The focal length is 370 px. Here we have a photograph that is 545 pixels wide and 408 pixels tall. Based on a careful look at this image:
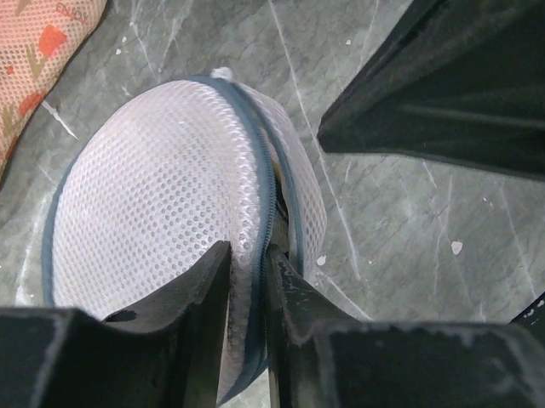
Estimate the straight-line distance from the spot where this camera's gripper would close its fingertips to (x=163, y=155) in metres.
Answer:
0.056

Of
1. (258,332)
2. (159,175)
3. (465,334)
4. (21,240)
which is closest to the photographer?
(465,334)

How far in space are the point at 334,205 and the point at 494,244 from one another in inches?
5.12

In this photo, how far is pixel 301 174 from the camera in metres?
0.161

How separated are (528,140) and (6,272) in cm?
33.8

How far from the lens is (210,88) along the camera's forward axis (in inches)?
6.23

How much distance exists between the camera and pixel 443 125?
0.383 ft

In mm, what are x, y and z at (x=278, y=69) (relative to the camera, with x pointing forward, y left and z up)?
(287, -4, 105)

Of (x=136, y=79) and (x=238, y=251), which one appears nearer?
(x=238, y=251)

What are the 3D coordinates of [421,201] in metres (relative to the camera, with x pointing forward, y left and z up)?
(0.289, -0.116, 0.002)

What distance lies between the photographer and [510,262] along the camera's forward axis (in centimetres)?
29.1

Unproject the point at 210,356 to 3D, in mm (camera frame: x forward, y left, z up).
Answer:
(98, 17, -41)

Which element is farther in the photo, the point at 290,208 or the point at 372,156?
the point at 372,156

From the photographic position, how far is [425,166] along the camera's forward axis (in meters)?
0.290

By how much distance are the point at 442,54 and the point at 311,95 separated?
0.665ft

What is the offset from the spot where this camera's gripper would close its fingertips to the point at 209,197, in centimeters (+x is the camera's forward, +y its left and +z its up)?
(0.2, 1.6, 2.1)

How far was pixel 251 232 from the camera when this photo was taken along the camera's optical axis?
0.136m

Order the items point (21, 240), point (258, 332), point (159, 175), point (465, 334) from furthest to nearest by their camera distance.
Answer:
point (21, 240), point (159, 175), point (258, 332), point (465, 334)

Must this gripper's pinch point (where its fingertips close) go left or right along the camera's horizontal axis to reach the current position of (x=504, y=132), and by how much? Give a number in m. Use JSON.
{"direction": "right", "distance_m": 0.080}

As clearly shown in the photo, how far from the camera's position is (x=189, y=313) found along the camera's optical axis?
0.253 ft

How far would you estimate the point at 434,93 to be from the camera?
0.106 m

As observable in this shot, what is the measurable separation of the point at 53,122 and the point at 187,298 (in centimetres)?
26.0

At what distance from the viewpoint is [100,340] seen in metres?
0.039

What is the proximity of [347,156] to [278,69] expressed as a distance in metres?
0.087

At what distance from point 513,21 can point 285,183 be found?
88mm

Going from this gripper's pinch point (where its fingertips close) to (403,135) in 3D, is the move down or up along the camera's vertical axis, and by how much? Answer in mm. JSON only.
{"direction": "up", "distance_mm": 41}
